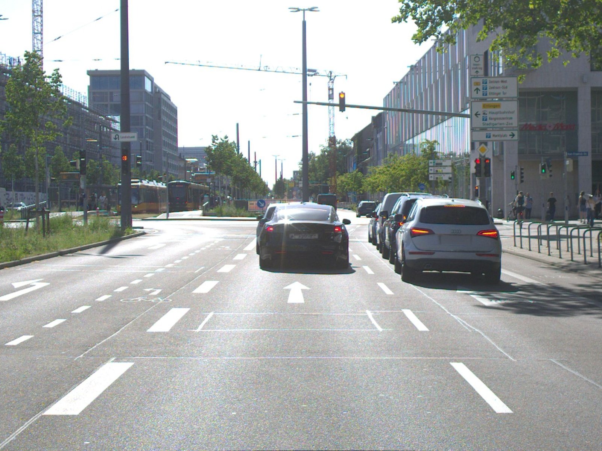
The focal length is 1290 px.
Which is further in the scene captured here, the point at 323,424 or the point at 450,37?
the point at 450,37

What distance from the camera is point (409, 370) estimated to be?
1172cm

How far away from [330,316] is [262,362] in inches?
194

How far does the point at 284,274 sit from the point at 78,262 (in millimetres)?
5947

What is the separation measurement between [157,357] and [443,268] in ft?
40.1

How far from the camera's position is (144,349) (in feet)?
43.8

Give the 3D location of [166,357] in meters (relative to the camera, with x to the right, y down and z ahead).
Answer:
(-1.33, 1.31, 12.78)

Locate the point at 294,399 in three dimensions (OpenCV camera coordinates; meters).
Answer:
(-0.05, 1.34, 9.96)

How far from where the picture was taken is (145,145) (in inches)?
2186

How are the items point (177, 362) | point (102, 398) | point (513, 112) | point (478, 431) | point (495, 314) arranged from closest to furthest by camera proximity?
point (478, 431) → point (102, 398) → point (177, 362) → point (495, 314) → point (513, 112)

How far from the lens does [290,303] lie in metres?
19.1

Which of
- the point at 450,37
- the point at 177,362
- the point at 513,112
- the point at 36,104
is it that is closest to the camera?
the point at 177,362

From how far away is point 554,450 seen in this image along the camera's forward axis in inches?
312

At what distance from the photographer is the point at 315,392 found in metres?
10.2

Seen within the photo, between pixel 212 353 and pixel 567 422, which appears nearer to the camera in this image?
pixel 567 422

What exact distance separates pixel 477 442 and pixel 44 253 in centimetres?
2403

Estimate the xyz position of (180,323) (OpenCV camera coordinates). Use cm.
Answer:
(-150, 121, 1606)

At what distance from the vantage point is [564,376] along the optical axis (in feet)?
37.2

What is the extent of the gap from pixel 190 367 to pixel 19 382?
5.77 feet

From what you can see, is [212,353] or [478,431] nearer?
[478,431]

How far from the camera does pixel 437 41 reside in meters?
32.3

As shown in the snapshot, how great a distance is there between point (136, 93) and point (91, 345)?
42703 millimetres

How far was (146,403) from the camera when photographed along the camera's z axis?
9579 mm
